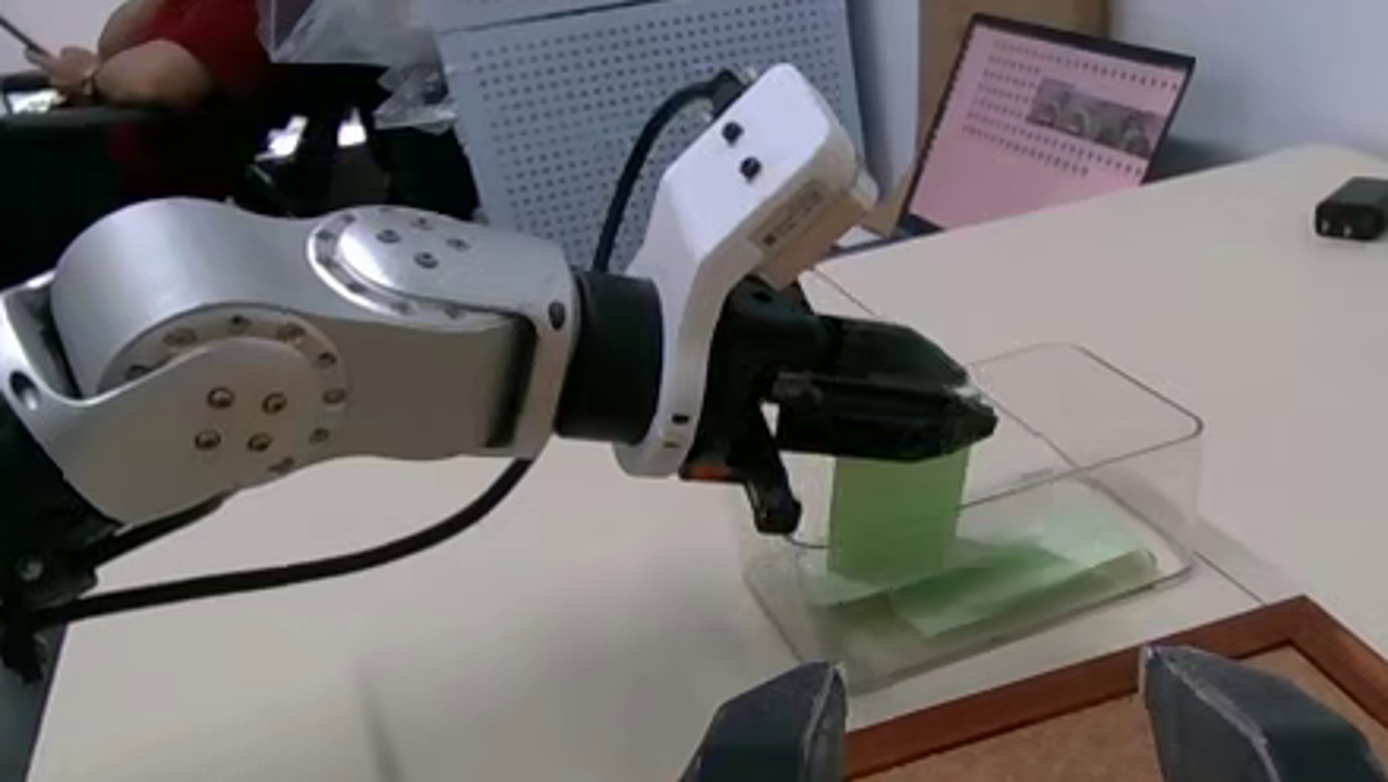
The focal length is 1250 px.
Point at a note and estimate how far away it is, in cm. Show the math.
Position in the image: (900, 509)
Endpoints: (831, 515), (960, 515)
Span in the image = 960 - 831 = 129 px
Real span: about 4.4 cm
Depth = focal length * real span / span in the image = 1250 * 4.4 / 129 = 42.6 cm
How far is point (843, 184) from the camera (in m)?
0.313
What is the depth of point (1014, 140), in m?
1.039
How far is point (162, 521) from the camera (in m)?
0.299
